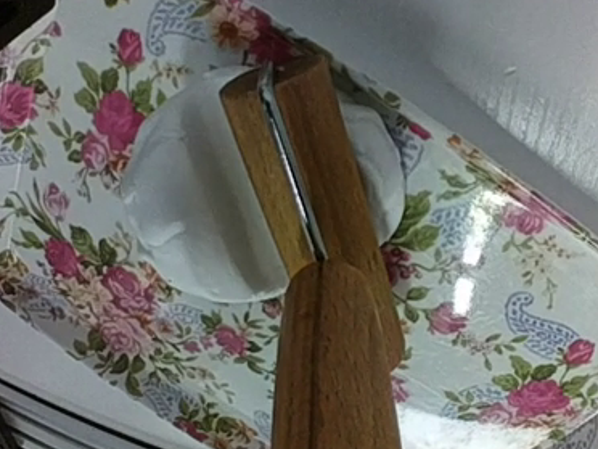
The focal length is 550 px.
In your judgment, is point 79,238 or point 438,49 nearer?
point 438,49

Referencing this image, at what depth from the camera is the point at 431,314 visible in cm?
20.3

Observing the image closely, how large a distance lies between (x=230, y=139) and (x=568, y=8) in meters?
0.105

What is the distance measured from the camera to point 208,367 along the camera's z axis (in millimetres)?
264

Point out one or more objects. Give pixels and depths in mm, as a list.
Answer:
- wooden rolling pin [335, 419]: 96 mm

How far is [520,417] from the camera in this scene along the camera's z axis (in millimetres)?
218

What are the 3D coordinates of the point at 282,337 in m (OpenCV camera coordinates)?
(-0.004, 0.025, 0.124)

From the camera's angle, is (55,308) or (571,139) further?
(55,308)

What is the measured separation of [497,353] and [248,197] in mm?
116

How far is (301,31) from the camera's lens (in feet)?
0.546

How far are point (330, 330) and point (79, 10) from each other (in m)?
0.155

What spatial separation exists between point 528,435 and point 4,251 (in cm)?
28.1

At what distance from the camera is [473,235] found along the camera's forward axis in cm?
18.1

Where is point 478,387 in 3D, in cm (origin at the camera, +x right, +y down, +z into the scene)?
(7.3, 6.8, 21.5)

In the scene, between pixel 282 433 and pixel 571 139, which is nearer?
pixel 282 433

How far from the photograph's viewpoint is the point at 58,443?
0.365 m

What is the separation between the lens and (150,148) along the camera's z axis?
0.169 meters

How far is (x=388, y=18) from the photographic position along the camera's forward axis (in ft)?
0.511
